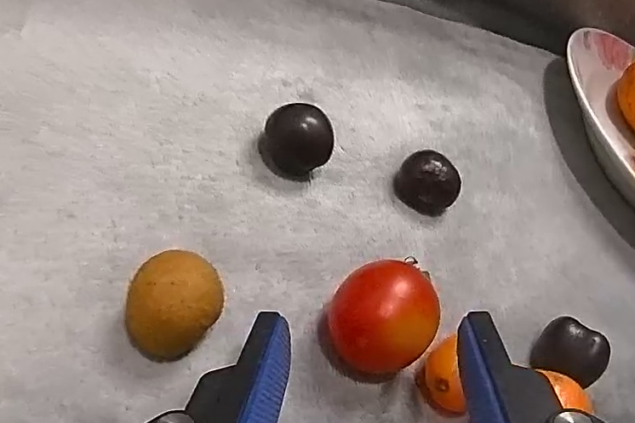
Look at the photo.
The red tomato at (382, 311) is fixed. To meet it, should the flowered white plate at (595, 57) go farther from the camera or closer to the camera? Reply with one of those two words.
Closer
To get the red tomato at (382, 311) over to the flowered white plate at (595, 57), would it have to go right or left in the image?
Right
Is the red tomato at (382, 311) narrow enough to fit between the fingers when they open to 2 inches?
Yes
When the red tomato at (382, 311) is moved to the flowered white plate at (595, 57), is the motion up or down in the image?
Up
